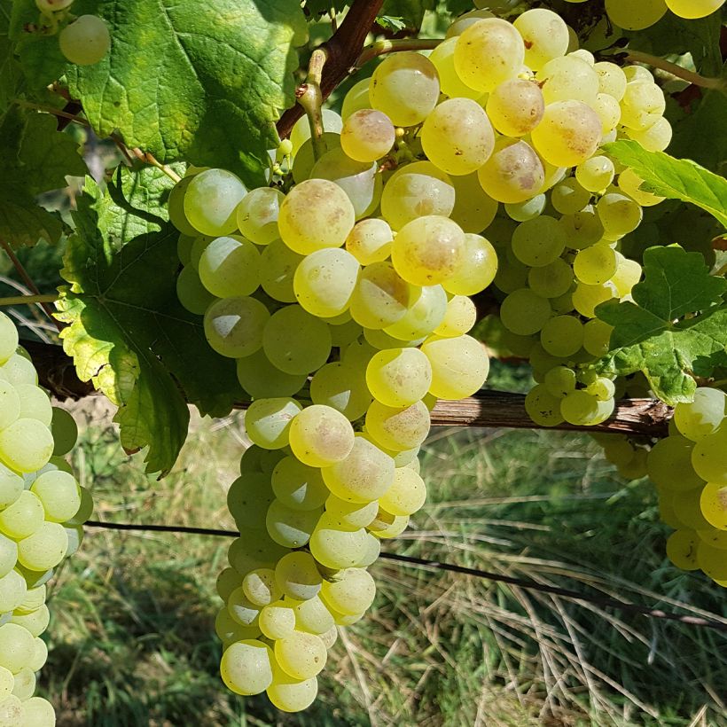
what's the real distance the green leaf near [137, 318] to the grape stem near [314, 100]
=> 79 mm
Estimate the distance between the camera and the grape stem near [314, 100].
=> 255 mm
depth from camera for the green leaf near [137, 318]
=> 305 mm
